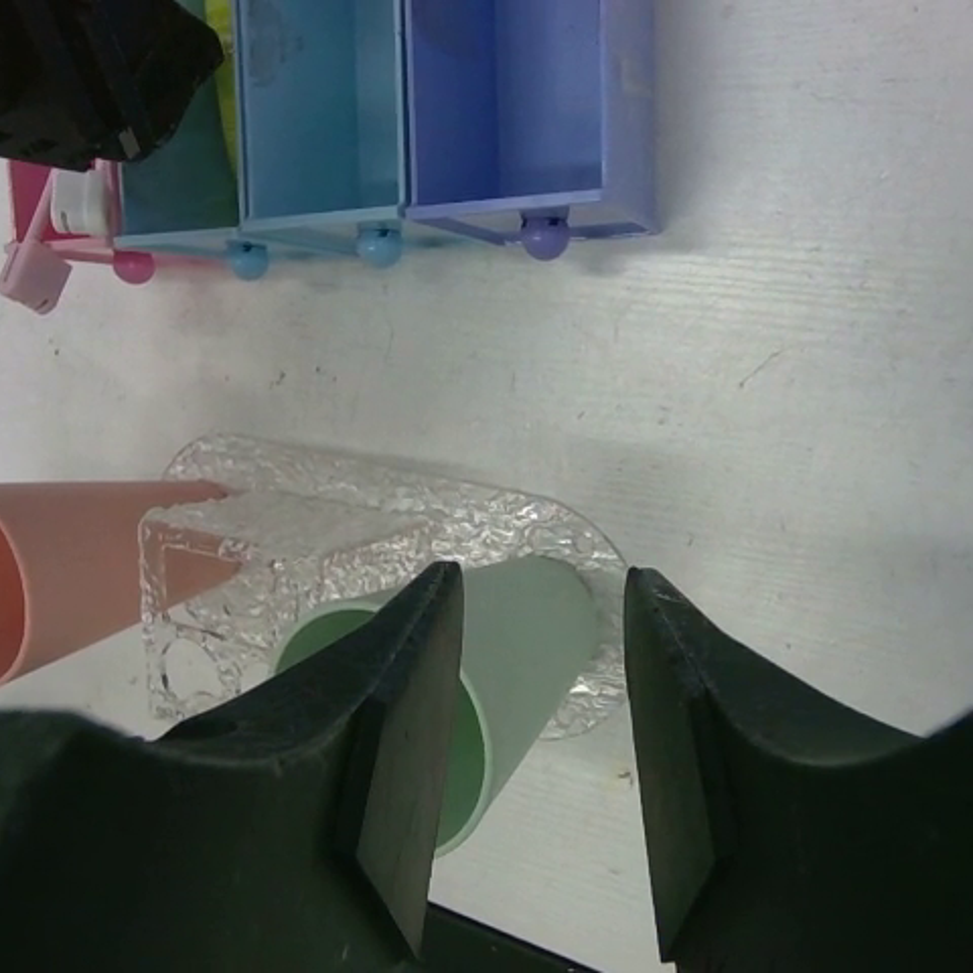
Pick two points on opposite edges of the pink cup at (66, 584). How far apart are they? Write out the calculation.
True size ~ 7.6 cm
Edge pixels: (66, 483), (66, 655)
Size in pixels = 655 - 483 = 172 px
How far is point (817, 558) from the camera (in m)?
0.318
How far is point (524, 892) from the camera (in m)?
0.398
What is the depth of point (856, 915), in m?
0.046
